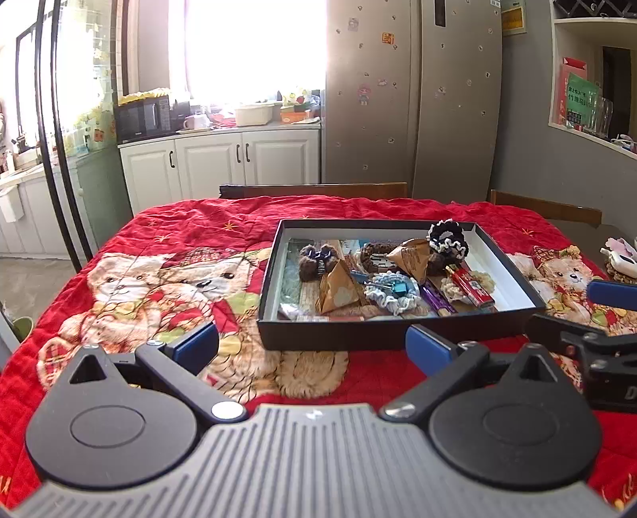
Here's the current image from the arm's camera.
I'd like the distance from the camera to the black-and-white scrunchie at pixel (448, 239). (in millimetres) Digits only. 343
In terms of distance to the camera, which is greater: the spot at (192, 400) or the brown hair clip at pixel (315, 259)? brown hair clip at pixel (315, 259)
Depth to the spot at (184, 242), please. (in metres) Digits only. 0.458
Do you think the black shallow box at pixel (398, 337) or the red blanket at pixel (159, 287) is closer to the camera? black shallow box
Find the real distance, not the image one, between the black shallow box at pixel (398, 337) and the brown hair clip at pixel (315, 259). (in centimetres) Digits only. 14.0
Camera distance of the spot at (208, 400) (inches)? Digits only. 2.5
